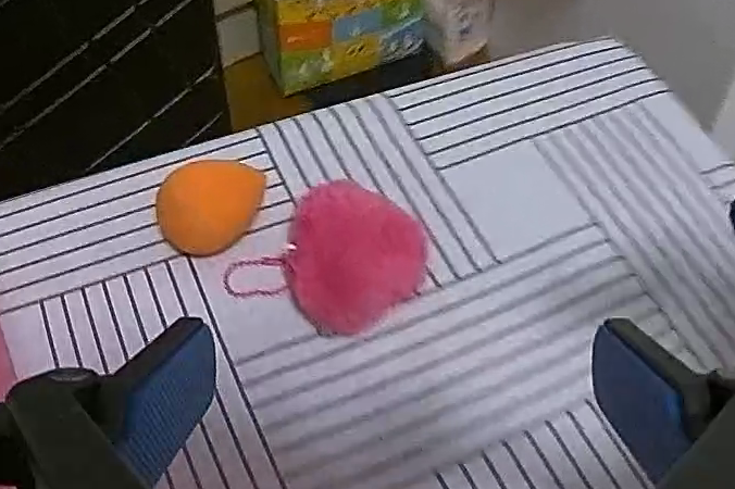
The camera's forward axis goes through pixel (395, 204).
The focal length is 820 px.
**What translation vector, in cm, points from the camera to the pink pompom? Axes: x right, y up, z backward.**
[-1.4, -4.4, -32.1]

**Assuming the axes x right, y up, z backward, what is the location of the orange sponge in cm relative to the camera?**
[-7.7, -2.8, -33.6]

